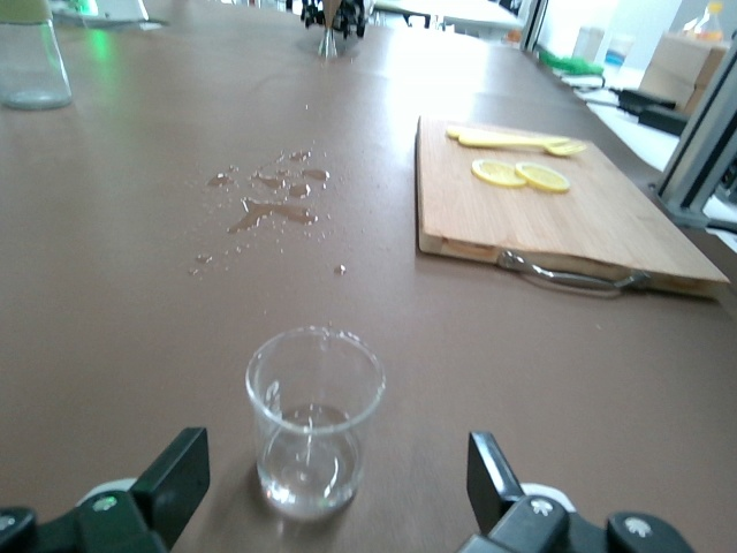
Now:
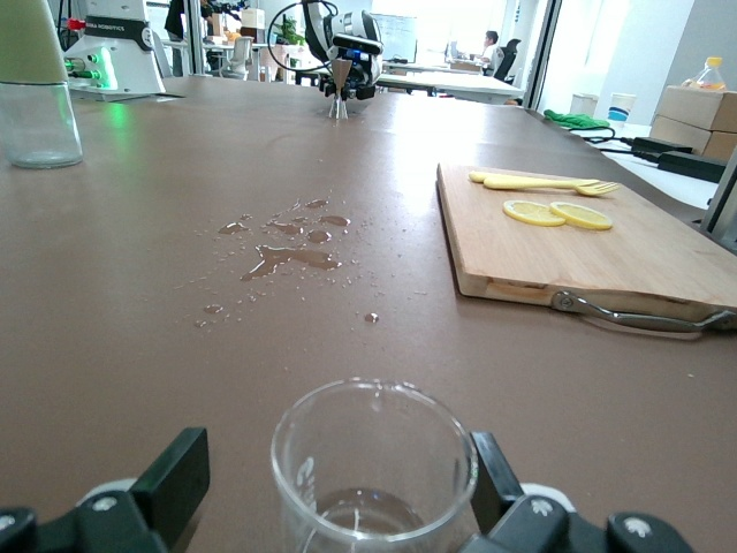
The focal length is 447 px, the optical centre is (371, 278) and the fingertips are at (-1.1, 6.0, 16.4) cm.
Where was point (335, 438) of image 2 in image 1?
[294, 369]
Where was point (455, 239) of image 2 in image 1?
[421, 198]
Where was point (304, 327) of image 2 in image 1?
[281, 277]
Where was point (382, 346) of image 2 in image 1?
[346, 295]
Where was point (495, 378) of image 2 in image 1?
[437, 326]
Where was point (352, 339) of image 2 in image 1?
[322, 288]
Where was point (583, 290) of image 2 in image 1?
[524, 252]
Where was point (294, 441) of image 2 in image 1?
[262, 370]
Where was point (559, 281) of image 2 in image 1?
[505, 243]
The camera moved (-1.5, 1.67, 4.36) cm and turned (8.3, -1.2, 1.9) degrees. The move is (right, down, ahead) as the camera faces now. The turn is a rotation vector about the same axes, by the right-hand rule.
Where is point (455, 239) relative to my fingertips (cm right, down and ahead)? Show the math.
In image 1: (421, 198)
Lens distortion: small
Without the rotation = (421, 198) rotated by (-8.3, 1.2, -1.9) degrees = (428, 262)
Shift in x = 428 - 455 = -27 px
Pixels from centre = 428 - 371 = 57 px
Depth = (focal length * move right - pixels from centre * move ahead) / shift = (447 * (-1.5) - 57 * 4.36) / (-27) = (-670.5 - 248.52) / (-27) = -919.02 / (-27) = 34.0 cm
Right of the camera = (x - centre x) * depth / focal length = (455 - 371) * 34.0 / 447 = 6.4 cm
Down from the camera = (y - centre y) * depth / focal length = (239 - 278) * 34.0 / 447 = -3.0 cm
From the fingertips = (right, down, depth) - fingertips = (6.4, -3.0, 34.0) - (-1.1, 6.0, 16.4) = (7.5, -9.0, 17.6) cm
Is that point where the fingertips would close? no
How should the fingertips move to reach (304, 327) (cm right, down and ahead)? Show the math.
In image 1: (281, 277)
Lens distortion: small
Without the rotation = (281, 277) rotated by (-8.3, 1.2, -1.9) degrees = (291, 345)
Shift in y = 345 - 327 = 18 px
Pixels from centre = 345 - 278 = 67 px
Depth = (focal length * move down - pixels from centre * move ahead) / shift = (447 * 1.67 - 67 * 4.36) / 18 = (746.49 - 292.12) / 18 = 454.37 / 18 = 25.2 cm
Right of the camera = (x - centre x) * depth / focal length = (304 - 371) * 25.2 / 447 = -3.8 cm
Down from the camera = (y - centre y) * depth / focal length = (327 - 278) * 25.2 / 447 = 2.8 cm
From the fingertips = (right, down, depth) - fingertips = (-3.8, 2.8, 25.2) - (-1.1, 6.0, 16.4) = (-2.7, -3.2, 8.8) cm
Is that point where the fingertips would close? no
